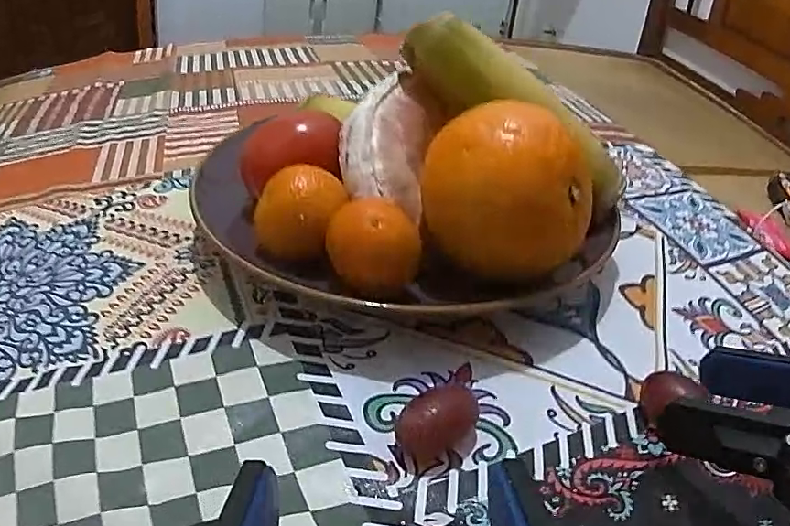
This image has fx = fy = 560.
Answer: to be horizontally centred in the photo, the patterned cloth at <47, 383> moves right.
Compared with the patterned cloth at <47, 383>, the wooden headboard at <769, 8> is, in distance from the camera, farther.
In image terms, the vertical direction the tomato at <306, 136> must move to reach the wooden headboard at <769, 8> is up.
